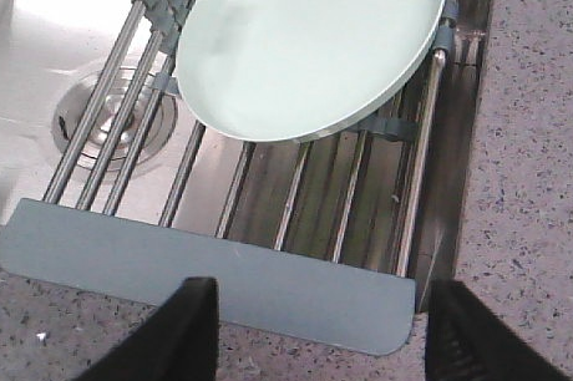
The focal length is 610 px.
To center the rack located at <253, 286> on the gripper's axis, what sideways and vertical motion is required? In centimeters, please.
3.3 left, then 7.7 down
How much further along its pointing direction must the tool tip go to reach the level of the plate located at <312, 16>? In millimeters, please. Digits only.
325
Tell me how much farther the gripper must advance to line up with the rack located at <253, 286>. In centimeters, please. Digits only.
13.5
